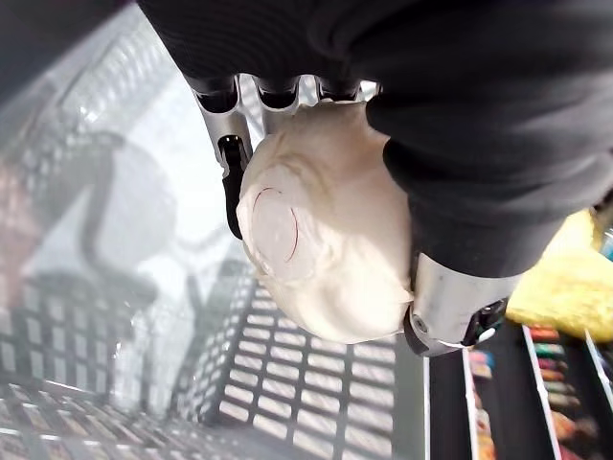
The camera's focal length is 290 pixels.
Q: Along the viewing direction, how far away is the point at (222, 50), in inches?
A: 3
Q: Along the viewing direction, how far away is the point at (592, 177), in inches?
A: 3
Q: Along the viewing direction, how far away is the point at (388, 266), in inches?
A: 3
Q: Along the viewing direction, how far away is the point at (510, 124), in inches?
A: 2
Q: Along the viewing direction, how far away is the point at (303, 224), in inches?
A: 3
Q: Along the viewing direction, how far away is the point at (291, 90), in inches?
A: 4
